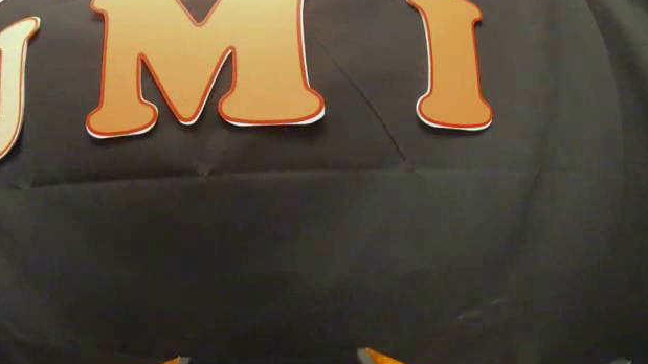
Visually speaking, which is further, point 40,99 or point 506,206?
point 506,206

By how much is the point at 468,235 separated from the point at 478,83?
32.6cm

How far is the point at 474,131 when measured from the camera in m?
0.562

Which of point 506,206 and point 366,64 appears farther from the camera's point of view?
point 506,206

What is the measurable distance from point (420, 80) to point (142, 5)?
481 mm

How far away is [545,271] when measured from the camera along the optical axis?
0.648 metres

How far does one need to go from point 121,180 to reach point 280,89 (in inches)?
11.46

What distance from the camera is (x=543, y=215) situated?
0.623m

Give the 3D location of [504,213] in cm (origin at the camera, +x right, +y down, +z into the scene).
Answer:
(36.0, 6.0, 59.7)

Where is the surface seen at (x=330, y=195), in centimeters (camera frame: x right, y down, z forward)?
(1.0, 2.3, 52.1)

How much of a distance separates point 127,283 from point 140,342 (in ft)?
0.482

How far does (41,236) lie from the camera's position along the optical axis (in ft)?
1.434

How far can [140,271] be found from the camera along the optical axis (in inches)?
18.85

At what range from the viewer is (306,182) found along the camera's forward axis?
20.13 inches

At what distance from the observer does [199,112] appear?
461 millimetres

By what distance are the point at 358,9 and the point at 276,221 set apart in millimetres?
429

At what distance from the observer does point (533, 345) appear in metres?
0.688

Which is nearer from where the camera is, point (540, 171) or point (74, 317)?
point (74, 317)

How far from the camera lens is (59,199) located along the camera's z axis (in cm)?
43.7

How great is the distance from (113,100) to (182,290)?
37.4 centimetres

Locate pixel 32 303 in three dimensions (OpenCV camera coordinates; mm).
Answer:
(-582, 267, 442)
